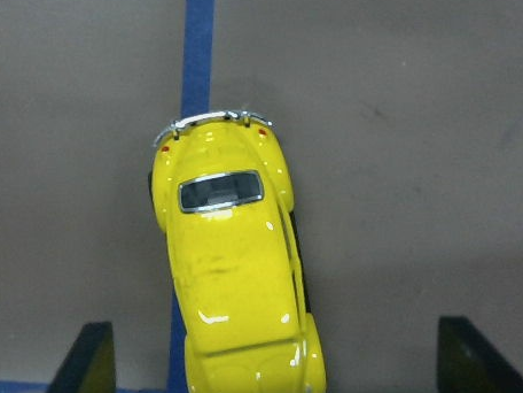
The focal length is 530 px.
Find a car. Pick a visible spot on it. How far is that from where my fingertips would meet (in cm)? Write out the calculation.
Where the fingertips would meet: pixel (272, 331), depth ≈ 16.0 cm
Car: pixel (221, 191), depth ≈ 16.7 cm
Forward = object depth - fingertip depth = 16.7 - 16.0 = 0.7 cm
Right of the fingertips ≈ -1.5 cm
Down from the fingertips ≈ -4.1 cm
Straight-line distance = sqrt(forward^2 + right^2 + down^2) = sqrt(0.7^2 + (-1.5)^2 + (-4.1)^2) = 4.4 cm
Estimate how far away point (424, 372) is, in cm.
20.2
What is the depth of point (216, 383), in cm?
16.6
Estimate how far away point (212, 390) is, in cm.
16.7
